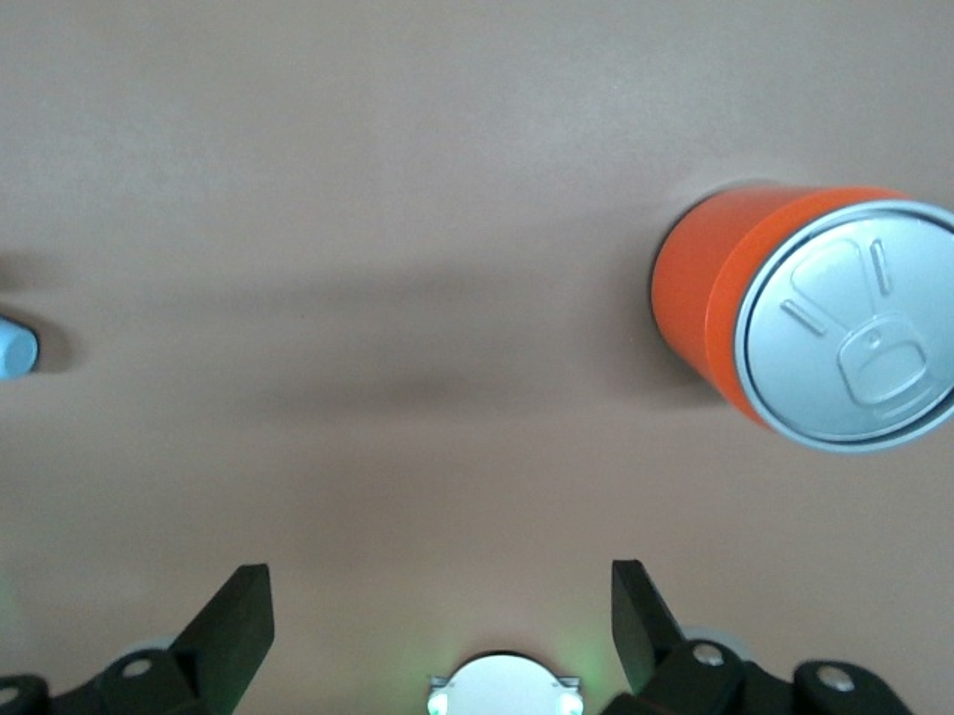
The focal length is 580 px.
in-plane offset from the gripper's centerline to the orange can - 215 millimeters to the right and 76 millimeters up.
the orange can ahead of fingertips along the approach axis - 204 millimeters.
